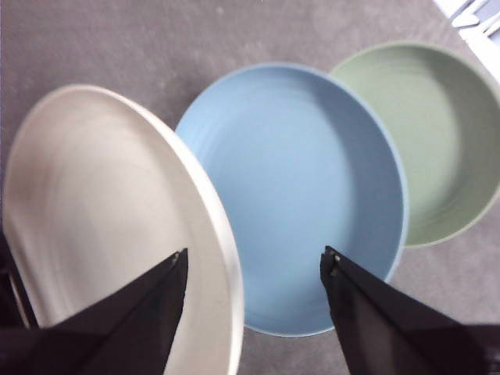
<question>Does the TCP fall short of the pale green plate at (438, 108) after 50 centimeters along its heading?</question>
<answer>Nope</answer>
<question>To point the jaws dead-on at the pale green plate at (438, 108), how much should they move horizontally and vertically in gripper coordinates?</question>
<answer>Right by 17.1 centimeters and up by 2.4 centimeters</answer>
